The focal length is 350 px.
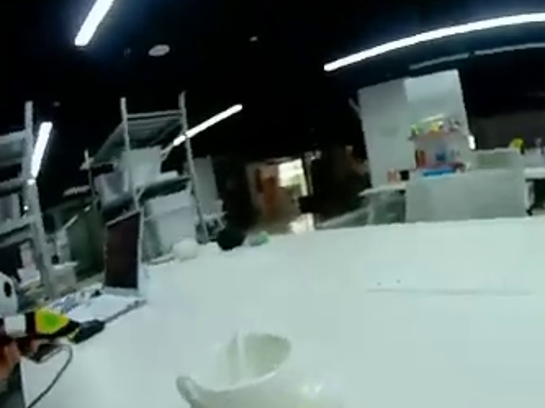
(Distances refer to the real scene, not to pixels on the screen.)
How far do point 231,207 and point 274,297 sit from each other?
5411mm

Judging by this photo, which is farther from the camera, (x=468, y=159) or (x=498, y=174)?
(x=468, y=159)

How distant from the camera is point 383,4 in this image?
287.2 centimetres

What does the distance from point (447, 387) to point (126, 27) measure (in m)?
3.339

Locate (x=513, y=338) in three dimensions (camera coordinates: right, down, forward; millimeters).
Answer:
(255, 141, 285)

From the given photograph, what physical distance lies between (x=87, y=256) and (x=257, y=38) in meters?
4.784

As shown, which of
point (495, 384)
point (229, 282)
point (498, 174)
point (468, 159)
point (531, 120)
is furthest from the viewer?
point (531, 120)

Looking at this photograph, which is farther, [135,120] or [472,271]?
[135,120]

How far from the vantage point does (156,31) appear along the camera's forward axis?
2.864 m

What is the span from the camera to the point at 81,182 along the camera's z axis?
19.028 feet

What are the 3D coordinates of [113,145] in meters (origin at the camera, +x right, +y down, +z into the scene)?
(-1.507, -0.591, 2.980)

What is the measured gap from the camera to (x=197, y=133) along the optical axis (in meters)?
6.104

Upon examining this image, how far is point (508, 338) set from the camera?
0.291 meters

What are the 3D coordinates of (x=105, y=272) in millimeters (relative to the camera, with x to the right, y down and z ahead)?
(-614, 209, 1130)

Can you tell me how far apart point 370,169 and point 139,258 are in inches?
205.82

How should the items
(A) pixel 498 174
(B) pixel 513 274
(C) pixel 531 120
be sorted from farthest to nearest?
(C) pixel 531 120, (A) pixel 498 174, (B) pixel 513 274

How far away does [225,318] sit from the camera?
2.034 ft

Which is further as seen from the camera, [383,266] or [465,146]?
[465,146]

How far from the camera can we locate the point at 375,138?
556.3 cm

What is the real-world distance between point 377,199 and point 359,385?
12.525 feet

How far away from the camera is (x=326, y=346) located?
406 millimetres

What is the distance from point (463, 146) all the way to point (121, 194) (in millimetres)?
3637

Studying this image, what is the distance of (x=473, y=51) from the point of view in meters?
4.090
